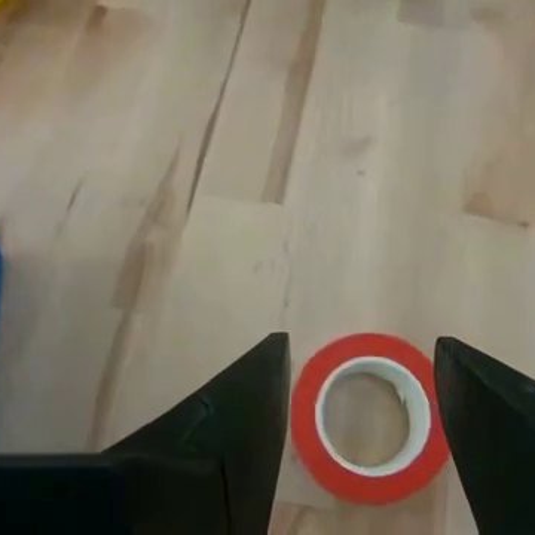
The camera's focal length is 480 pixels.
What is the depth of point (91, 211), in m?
0.236
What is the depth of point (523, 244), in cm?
24.3
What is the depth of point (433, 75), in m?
0.279
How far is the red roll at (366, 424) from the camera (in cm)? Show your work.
Actual size ≈ 6.7 cm
Opposite edges: (349, 337), (382, 505)
Apparent size = √((382 − 349)² + (505 − 337)²) = 171 px
Depth = focal length × actual size / apparent size = 480 × 6.7 / 171 = 18.8 cm
